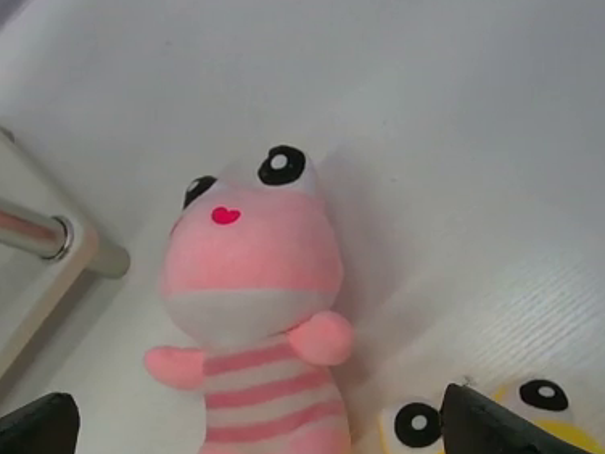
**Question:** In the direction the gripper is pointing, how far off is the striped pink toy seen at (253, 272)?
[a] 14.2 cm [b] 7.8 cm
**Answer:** [a] 14.2 cm

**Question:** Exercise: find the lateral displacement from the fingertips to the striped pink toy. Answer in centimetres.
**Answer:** 0.7 cm left.

